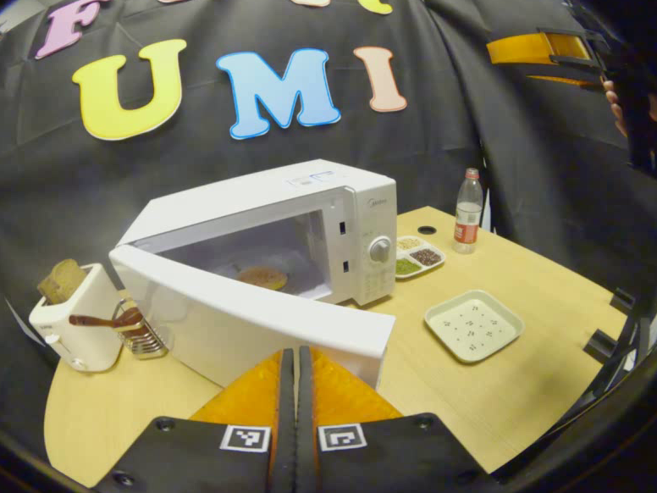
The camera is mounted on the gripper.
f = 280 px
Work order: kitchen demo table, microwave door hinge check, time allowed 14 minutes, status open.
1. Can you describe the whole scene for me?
A white microwave with its door open stands on a light wooden table, with some food visible inside. A white toaster holding bread is on the left, and a bottle, a divided tray of small foods and an empty square dish are on the right. A dark cloth with big colourful letters hangs behind, and the gripper's orange fingers are in the foreground.
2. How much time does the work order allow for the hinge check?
14 minutes
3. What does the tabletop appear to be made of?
It seems to be made of light-coloured wood or a wood-look board.
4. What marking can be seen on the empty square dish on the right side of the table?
It has small groups of dark dots or specks spread over its surface.
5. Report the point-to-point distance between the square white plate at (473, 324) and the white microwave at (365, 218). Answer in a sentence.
The square white plate at (473, 324) and the white microwave at (365, 218) sit about 11.9 inches from each other.
